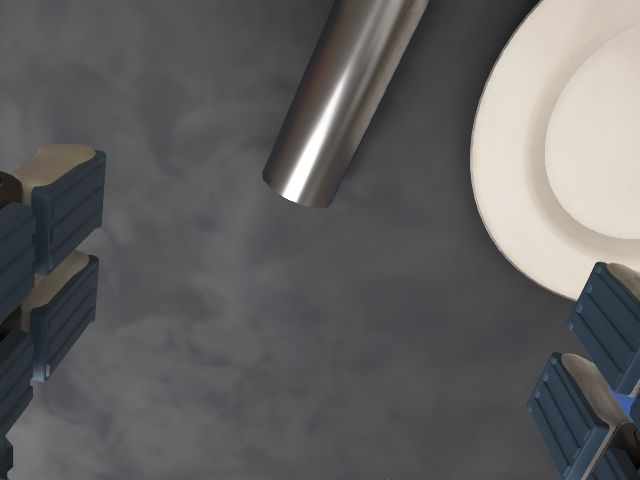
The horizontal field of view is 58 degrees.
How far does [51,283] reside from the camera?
130mm

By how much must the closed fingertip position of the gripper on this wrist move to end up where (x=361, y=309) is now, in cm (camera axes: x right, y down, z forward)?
(1.7, 2.2, 13.9)

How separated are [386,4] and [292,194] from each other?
7.7 centimetres

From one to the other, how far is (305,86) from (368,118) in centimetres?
2.7

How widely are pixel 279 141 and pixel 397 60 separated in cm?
5.5

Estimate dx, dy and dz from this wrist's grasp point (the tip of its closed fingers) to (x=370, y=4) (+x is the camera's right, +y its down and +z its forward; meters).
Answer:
(0.013, -0.093, 0.049)

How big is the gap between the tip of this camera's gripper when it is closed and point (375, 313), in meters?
0.144

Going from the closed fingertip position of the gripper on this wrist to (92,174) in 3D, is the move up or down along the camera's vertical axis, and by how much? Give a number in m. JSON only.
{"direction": "up", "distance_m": 0.027}

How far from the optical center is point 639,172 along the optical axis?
24.8 cm

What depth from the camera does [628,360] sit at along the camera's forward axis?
0.123m

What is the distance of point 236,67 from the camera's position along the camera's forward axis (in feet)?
0.786

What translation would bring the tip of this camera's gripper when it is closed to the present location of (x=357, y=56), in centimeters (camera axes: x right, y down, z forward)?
(0.9, -7.8, 5.7)

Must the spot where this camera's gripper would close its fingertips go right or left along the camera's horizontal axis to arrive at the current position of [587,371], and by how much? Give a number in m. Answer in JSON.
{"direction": "right", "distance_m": 0.064}

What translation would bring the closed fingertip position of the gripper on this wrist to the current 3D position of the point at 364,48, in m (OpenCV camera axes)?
(0.012, -0.080, 0.055)

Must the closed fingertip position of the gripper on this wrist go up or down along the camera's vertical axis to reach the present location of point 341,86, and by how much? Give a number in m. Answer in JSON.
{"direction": "up", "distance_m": 0.069}

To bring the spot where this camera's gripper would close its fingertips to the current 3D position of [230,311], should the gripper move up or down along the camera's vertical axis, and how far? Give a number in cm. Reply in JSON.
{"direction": "down", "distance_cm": 2.3}

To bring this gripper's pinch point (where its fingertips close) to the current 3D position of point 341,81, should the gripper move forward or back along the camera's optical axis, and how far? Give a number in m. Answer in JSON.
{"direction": "forward", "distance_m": 0.061}

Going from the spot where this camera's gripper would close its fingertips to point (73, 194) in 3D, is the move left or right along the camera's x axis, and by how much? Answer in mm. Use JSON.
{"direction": "left", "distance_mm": 55}

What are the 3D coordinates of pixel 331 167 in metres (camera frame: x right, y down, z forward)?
(0.004, -0.028, 0.226)

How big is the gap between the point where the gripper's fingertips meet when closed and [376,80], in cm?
9.6
